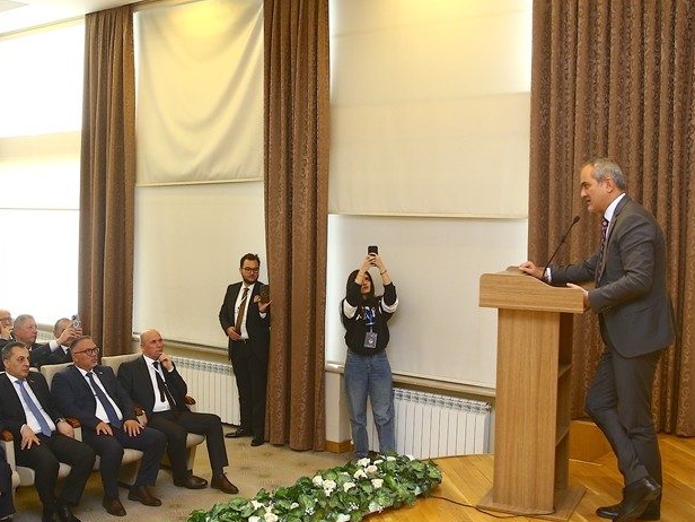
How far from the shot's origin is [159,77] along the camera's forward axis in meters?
8.74

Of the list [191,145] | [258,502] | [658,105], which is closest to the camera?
[258,502]

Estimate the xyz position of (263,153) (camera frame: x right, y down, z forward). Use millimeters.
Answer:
(-745, -948, 7889)

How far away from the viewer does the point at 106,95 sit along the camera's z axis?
9.03 meters

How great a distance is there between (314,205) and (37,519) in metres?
3.26

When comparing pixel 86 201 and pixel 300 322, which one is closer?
pixel 300 322

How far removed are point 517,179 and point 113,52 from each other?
4.60 m

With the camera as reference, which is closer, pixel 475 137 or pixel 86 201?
pixel 475 137

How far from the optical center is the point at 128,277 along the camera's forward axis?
29.5ft

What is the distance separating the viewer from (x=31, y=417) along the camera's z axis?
563 cm

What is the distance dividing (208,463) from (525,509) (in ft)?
10.0

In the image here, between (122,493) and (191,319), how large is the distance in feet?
9.09

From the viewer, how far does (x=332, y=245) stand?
7.65m

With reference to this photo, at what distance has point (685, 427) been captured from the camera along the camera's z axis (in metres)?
5.91

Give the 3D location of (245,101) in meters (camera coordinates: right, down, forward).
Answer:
(-0.92, -1.44, 8.05)

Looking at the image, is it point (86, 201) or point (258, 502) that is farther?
point (86, 201)

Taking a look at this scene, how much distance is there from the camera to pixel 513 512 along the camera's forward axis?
4.66 meters

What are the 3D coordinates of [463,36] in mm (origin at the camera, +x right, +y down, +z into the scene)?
(852, -1674, 6817)

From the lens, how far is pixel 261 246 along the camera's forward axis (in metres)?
8.16

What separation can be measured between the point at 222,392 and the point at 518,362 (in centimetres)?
450

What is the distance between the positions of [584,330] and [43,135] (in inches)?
260

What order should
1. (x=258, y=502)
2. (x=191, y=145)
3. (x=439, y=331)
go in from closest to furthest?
(x=258, y=502) → (x=439, y=331) → (x=191, y=145)

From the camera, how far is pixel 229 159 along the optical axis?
823 cm
